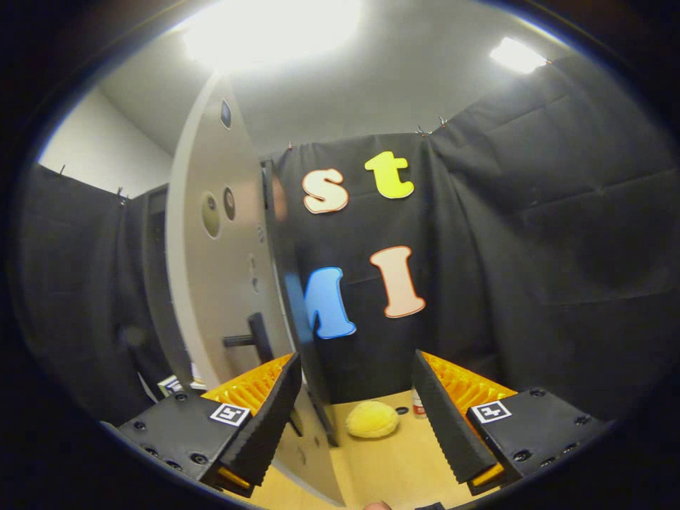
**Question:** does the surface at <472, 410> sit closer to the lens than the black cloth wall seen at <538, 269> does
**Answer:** yep

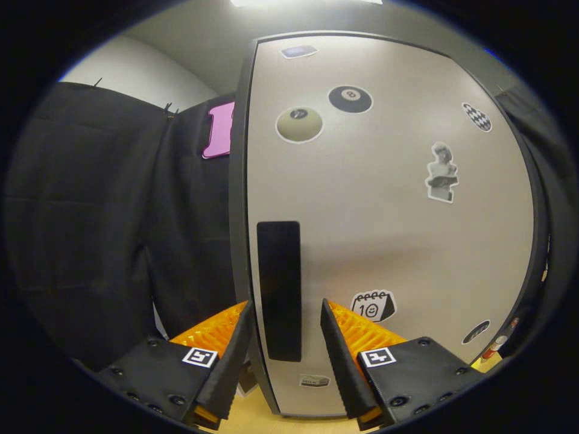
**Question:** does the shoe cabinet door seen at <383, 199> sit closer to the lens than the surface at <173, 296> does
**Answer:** yep

